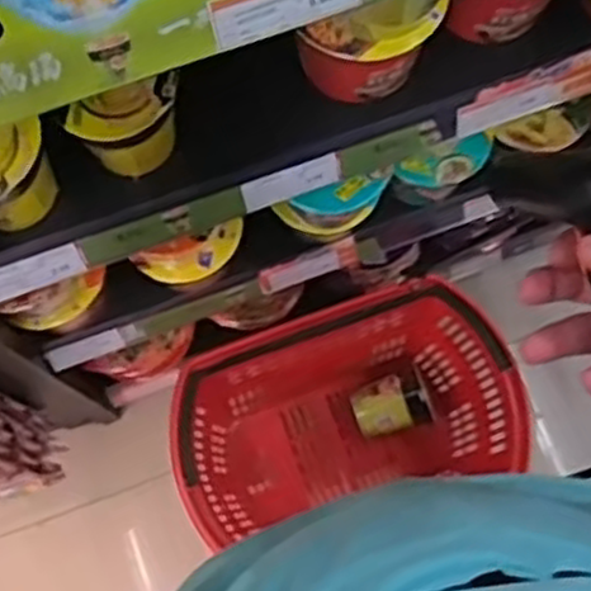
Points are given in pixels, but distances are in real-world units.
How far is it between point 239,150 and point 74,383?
620 millimetres

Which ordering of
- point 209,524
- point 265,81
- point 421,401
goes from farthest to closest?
point 421,401 → point 209,524 → point 265,81

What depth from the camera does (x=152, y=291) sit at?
1.070 metres

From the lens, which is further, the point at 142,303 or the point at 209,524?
the point at 209,524

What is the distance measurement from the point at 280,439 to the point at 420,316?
1.230ft

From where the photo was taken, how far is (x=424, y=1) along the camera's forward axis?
2.251 ft

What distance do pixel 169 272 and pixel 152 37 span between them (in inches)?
20.45

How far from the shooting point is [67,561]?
1.376 metres

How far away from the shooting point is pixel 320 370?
138.6 centimetres

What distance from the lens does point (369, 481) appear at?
59.75 inches

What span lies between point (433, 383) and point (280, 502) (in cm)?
31.9

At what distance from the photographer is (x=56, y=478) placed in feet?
4.154

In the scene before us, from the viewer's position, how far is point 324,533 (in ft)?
1.581

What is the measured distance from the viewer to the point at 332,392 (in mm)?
1573

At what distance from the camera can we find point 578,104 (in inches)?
41.50

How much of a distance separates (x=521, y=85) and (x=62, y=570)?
996 mm

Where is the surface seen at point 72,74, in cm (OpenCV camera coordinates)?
(-13.0, -12.9, 51.1)

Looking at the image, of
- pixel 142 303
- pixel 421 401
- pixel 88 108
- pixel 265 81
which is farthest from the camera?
pixel 421 401

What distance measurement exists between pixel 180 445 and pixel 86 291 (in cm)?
30.5

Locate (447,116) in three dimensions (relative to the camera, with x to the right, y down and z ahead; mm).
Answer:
(140, -166, 816)

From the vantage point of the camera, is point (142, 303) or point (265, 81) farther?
point (142, 303)

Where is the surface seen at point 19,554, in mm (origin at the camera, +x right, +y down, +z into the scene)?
(-406, 380, 1330)

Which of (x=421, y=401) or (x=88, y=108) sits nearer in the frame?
(x=88, y=108)
